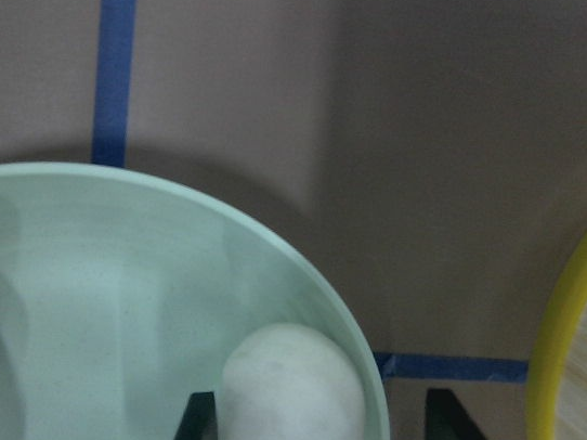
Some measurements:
Estimate the camera's range to the spot at x=491, y=284.
[A] 190 mm
[B] 102 mm
Answer: [A]
What's the z-distance of the spot at x=522, y=377 from the camera?
[A] 21 mm
[B] 95 mm
[C] 201 mm
[D] 45 mm
Answer: [C]
How far apart are the spot at x=464, y=228 and the spot at x=442, y=61 in real space, point to point?
[A] 58 mm
[B] 36 mm
Answer: [A]
For this image, determine the depth of the spot at x=572, y=119.
[A] 182 mm
[B] 284 mm
Answer: [A]
